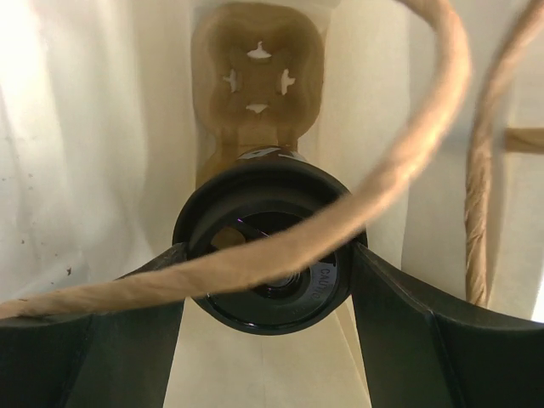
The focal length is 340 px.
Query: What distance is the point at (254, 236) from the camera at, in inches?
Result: About 5.4 inches
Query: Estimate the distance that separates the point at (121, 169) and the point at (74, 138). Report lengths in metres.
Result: About 0.029 metres
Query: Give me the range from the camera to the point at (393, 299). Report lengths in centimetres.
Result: About 9.3 centimetres
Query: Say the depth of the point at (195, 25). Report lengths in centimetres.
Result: About 19.3 centimetres
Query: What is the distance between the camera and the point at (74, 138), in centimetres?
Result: About 17.5 centimetres
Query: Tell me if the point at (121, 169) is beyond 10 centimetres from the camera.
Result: Yes
